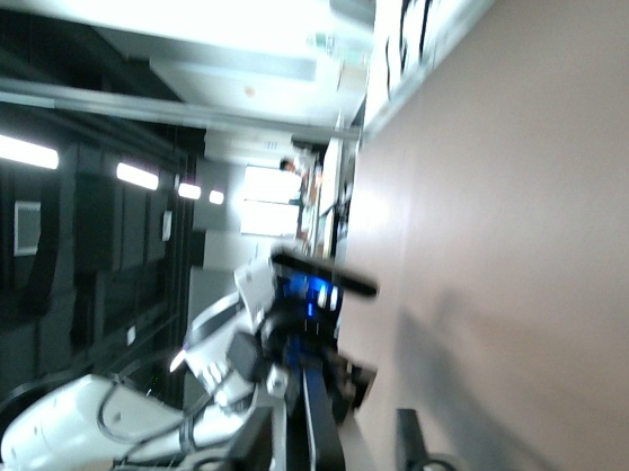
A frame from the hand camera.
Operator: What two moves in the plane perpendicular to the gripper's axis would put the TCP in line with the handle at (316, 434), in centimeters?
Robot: left 0.8 centimeters and down 0.7 centimeters
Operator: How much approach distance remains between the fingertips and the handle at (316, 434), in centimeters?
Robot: about 1.1 centimeters
